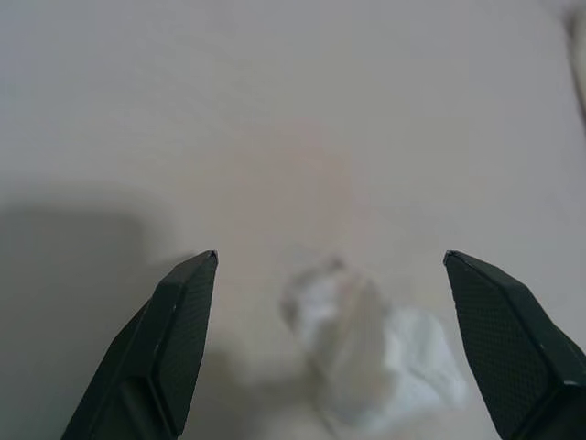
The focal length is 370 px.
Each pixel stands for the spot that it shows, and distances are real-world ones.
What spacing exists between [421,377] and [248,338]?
6.9 centimetres

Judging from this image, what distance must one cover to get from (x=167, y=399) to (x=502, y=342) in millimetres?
68

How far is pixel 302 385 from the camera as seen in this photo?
129 millimetres

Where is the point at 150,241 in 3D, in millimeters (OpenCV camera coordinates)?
(-46, 8, 117)

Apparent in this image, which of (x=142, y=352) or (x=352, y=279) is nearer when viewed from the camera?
(x=142, y=352)

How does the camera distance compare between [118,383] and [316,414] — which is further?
[316,414]

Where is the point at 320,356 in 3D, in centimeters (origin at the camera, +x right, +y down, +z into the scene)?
(0.9, 5.1, 13.5)

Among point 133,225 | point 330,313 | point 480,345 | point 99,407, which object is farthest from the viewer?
point 330,313

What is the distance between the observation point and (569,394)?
0.207 feet

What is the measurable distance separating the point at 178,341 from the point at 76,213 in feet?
0.200

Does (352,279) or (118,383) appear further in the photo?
(352,279)

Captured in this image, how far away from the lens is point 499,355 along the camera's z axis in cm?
7.8

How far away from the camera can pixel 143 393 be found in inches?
2.56

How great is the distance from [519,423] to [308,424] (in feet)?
0.243

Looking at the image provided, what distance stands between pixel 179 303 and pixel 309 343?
0.072 metres

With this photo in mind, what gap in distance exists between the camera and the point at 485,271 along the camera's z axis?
8.9 centimetres

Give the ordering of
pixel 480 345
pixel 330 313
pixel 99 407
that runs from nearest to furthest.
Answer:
pixel 99 407, pixel 480 345, pixel 330 313

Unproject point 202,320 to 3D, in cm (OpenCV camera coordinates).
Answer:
(-2.3, 2.5, 8.9)

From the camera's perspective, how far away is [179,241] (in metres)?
0.121

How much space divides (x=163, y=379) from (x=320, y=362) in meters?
0.079

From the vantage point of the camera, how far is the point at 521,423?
0.071 metres

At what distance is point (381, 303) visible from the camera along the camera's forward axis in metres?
0.150

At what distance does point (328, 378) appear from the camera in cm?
13.3
